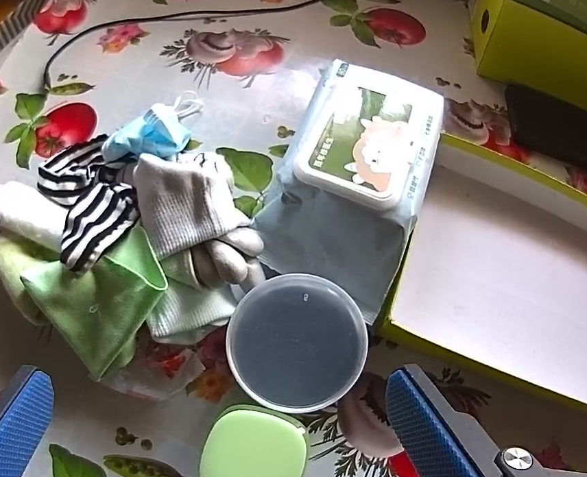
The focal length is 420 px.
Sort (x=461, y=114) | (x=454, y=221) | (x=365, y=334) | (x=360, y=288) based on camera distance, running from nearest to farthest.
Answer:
1. (x=365, y=334)
2. (x=360, y=288)
3. (x=454, y=221)
4. (x=461, y=114)

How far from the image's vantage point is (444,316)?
0.27m

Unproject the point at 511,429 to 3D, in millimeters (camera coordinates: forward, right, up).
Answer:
(237, 153, -124)

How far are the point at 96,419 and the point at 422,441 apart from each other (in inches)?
8.76

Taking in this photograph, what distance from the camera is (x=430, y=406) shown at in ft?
0.32

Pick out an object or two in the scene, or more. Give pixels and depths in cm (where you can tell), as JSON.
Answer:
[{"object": "small green case", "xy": [252, 460], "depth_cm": 17.7}, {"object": "wipes pack", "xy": [362, 175], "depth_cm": 23.7}, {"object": "round clear lid", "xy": [297, 340]}, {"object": "shallow yellow-rimmed tray", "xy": [540, 278], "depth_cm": 28.0}]

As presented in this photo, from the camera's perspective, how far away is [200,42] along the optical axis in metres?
0.39

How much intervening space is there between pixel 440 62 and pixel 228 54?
21.2cm

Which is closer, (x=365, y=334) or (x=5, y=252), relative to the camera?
(x=365, y=334)

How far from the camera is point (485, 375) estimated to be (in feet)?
0.83

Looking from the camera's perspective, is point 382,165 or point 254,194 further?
point 254,194

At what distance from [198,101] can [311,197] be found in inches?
6.69

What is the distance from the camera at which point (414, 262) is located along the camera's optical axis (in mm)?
284

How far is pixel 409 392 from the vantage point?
106 mm

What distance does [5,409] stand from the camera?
77 mm

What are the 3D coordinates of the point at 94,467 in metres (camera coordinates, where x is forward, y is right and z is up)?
(0.220, -0.122, -0.149)

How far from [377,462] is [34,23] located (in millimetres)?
533

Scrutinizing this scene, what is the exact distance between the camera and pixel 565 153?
0.33 meters
